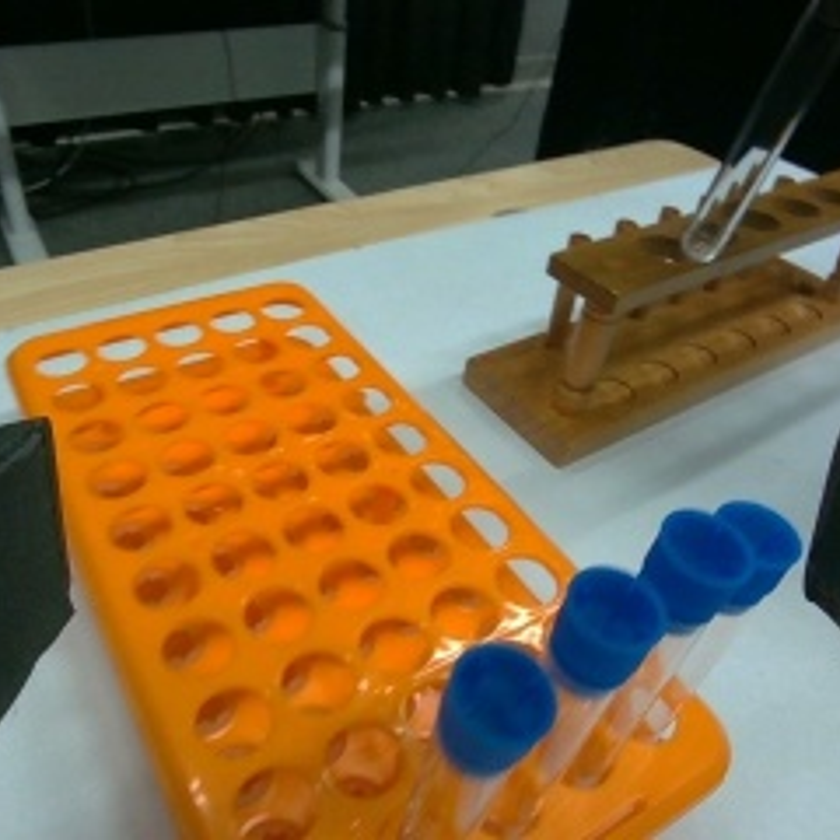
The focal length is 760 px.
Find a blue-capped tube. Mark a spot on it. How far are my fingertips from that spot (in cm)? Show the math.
Where the fingertips would meet: at (428, 471), depth ≈ 11.4 cm
Blue-capped tube: at (495, 715), depth ≈ 10.9 cm
Ahead = object depth - fingertip depth = 10.9 - 11.4 = -0.5 cm
Right of the fingertips ≈ 0.9 cm
Down from the fingertips ≈ 3.5 cm
Distance = sqrt(ahead^2 + right^2 + down^2) = sqrt((-0.5)^2 + 0.9^2 + 3.5^2) = 3.6 cm
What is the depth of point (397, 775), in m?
0.173
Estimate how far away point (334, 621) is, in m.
0.202
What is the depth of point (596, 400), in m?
0.337
